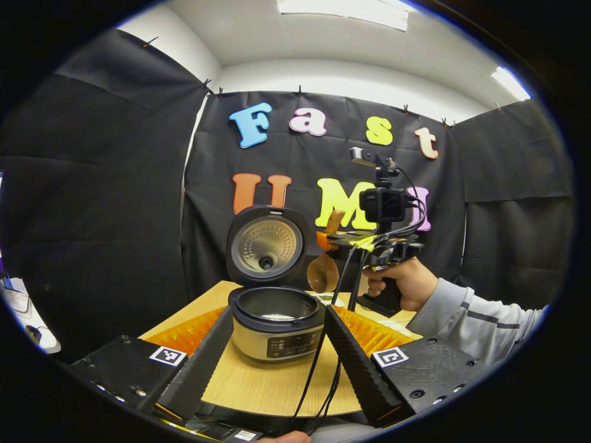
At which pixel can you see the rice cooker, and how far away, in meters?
(277, 337), 0.311 meters

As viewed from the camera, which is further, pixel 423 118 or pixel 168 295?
pixel 423 118

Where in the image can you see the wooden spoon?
(322,272)

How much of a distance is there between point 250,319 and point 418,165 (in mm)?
1268

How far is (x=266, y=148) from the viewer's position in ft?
3.265

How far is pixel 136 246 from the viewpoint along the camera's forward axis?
638mm

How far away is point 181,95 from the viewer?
740 mm

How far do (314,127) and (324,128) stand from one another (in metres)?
0.062

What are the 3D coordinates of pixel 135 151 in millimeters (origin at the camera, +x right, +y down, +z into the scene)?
(-686, -353, 586)

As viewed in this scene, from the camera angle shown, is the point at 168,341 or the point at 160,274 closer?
the point at 168,341

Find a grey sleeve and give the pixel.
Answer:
[473,320]

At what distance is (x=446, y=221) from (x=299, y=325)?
1099 mm

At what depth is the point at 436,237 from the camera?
3.046 ft

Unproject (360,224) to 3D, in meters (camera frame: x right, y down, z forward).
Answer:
(0.345, 0.016, 1.005)

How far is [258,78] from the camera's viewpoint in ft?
3.437

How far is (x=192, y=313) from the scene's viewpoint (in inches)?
19.69

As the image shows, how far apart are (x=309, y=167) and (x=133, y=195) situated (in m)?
0.873

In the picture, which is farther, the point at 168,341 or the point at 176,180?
the point at 176,180

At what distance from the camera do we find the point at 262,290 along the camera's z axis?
0.495 meters

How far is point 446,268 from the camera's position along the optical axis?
0.862 meters
